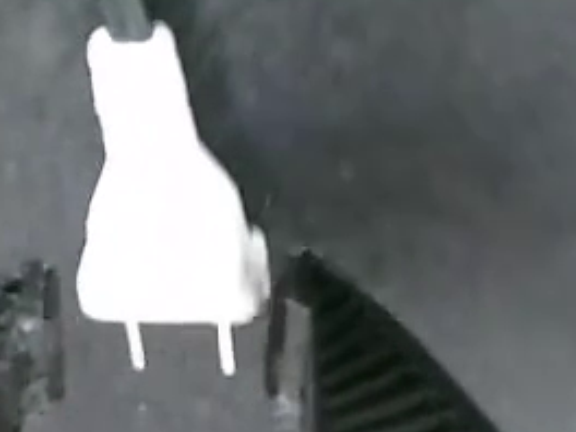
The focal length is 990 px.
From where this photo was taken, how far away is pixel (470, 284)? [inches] Roughly 5.4 inches.
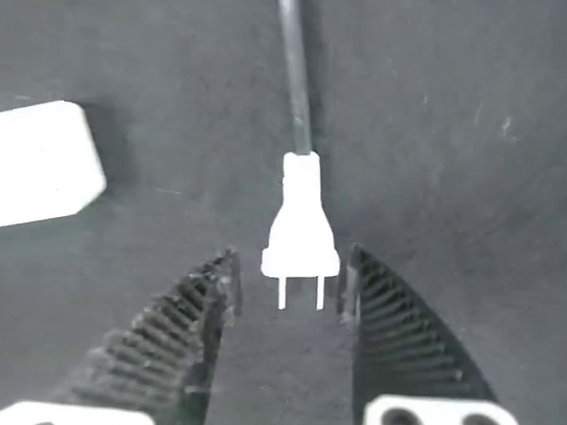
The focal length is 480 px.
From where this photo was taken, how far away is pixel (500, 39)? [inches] Roughly 5.3 inches.
